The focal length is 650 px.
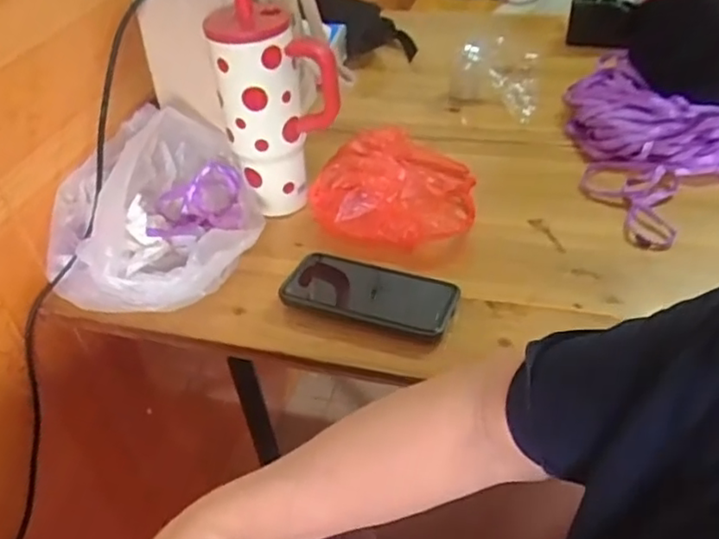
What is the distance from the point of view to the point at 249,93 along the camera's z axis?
640 millimetres

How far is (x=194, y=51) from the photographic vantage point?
734 mm

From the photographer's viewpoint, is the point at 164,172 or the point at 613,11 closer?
the point at 164,172

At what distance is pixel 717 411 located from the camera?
26.9 centimetres

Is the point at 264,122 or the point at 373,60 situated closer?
the point at 264,122

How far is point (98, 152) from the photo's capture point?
0.69 metres

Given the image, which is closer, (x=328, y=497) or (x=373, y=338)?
(x=328, y=497)

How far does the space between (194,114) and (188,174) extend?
0.273 ft

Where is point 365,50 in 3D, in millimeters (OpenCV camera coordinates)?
(11, -368, 1094)

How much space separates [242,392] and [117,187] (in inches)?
17.91

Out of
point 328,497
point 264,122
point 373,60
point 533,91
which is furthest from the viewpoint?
point 373,60

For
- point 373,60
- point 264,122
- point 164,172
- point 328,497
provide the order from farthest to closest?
point 373,60
point 164,172
point 264,122
point 328,497

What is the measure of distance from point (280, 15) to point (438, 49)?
1.588 feet

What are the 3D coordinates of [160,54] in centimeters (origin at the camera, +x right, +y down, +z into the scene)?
(-23.0, -24.8, 75.2)

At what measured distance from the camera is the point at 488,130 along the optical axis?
2.791 feet

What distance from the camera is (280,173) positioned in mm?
714

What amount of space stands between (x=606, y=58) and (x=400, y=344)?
24.75 inches

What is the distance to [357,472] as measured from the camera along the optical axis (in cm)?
39.1

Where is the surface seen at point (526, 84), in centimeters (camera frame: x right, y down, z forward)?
(23.6, -26.2, 92.0)

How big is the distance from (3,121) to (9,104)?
0.062 feet

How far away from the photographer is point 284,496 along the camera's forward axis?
374 millimetres

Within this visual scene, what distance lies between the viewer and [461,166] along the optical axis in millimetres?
780

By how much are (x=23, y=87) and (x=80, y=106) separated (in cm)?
8.1
